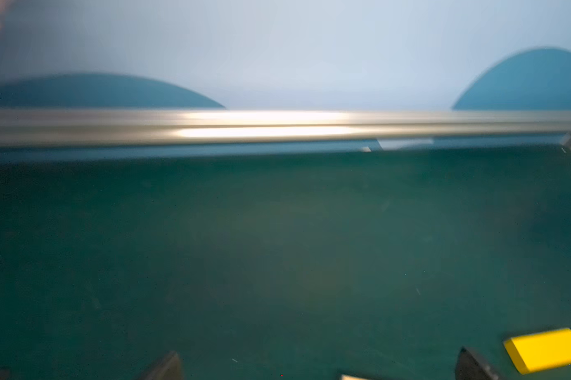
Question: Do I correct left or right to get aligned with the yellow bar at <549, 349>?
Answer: Right, that's it.

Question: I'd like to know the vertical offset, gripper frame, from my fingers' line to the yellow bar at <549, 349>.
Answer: Should be 20.7 centimeters down.

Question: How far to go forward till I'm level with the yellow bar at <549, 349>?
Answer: Around 13.0 centimeters forward.

